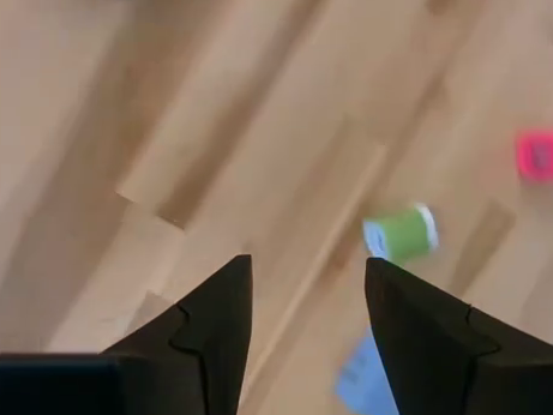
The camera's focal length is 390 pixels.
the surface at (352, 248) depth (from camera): 26.1 centimeters
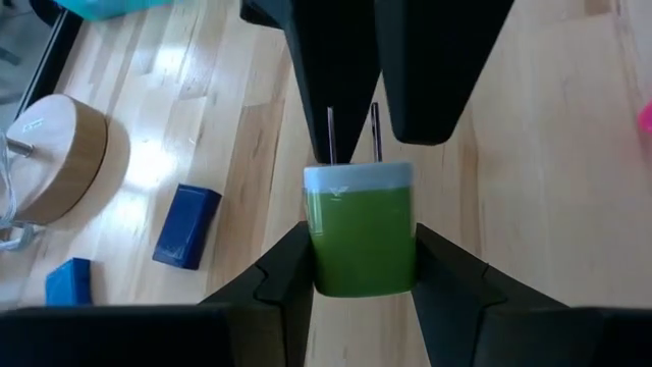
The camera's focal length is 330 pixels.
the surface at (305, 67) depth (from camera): 10.7 centimeters
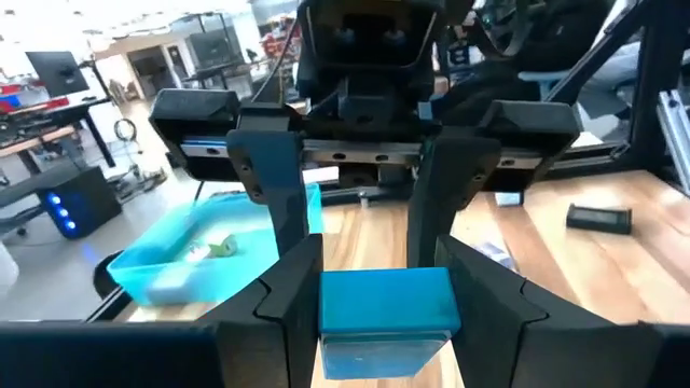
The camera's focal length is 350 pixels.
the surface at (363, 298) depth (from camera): 8.5 centimeters
